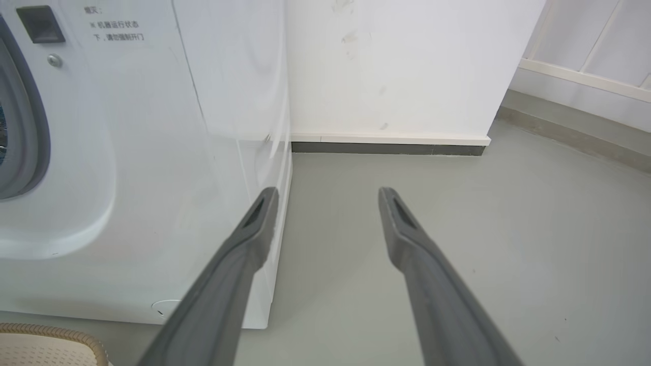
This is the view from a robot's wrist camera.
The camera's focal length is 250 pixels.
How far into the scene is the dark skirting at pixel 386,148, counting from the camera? 0.90 m, roughly.
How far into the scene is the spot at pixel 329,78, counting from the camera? 0.75 m, roughly.
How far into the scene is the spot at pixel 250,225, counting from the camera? 0.09 m, roughly.
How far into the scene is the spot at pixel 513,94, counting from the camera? 1.24 m, roughly.
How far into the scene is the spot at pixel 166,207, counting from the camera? 0.23 m, roughly.
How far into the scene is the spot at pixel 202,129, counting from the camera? 0.18 m, roughly.
